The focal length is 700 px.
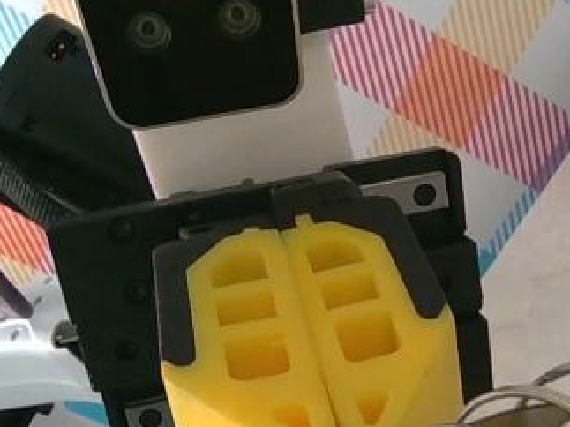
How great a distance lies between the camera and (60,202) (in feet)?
0.767

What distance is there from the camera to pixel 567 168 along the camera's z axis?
64.8cm

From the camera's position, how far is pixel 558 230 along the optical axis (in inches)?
23.97

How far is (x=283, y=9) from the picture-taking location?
5.77 inches

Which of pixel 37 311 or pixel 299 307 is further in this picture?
pixel 37 311

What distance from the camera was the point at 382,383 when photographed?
10.5cm

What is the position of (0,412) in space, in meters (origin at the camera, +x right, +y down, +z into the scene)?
(-0.185, 0.130, 0.457)

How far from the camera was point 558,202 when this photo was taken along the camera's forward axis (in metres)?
0.632

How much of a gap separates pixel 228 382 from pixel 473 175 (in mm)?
671

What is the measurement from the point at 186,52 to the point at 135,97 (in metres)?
0.016

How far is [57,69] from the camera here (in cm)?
23.0

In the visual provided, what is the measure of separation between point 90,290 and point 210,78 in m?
0.056

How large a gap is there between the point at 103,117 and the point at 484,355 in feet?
0.462

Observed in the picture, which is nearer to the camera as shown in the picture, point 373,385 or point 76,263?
point 373,385

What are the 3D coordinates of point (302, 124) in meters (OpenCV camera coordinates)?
(0.005, -0.021, 0.171)

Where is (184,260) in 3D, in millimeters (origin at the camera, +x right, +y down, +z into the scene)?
(-20, 9, 139)

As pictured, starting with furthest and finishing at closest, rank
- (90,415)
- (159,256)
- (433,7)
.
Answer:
(433,7) > (90,415) > (159,256)

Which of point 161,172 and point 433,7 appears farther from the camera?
point 433,7

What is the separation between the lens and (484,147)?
729mm

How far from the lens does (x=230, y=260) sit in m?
0.136

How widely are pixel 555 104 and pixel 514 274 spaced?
191mm

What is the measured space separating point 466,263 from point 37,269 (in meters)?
0.710

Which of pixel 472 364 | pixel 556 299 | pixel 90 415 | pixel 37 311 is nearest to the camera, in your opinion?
pixel 472 364
